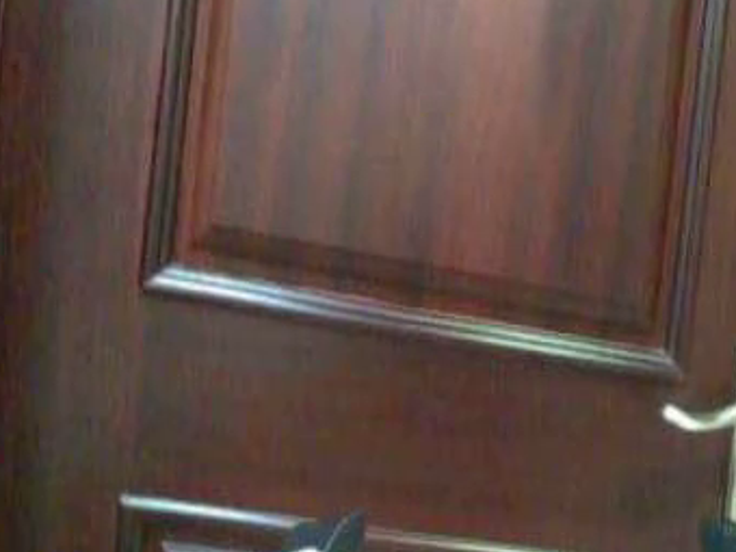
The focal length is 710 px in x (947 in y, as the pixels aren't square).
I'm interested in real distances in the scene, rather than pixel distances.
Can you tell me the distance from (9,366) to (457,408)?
339 mm

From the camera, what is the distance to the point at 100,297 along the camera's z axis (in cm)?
58.1

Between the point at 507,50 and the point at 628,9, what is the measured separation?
107 mm

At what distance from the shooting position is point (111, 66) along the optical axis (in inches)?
22.78

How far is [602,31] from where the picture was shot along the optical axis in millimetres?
561

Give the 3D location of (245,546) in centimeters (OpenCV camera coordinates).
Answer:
(-9.2, 16.0, 57.6)

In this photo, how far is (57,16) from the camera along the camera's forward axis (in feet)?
1.896

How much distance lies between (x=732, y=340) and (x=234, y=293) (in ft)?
1.356

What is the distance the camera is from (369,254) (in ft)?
1.877

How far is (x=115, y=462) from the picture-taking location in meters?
0.581

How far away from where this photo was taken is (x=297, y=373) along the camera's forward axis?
574 millimetres

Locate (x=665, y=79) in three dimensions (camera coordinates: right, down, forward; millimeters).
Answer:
(251, -126, 557)

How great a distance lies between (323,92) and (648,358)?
313 millimetres

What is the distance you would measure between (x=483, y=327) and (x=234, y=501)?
0.729ft

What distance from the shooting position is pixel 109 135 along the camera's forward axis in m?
0.580

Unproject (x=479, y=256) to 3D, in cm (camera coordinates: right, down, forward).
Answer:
(9.4, -1.2, 56.7)

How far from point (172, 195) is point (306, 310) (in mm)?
121

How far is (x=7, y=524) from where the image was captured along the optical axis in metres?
0.583
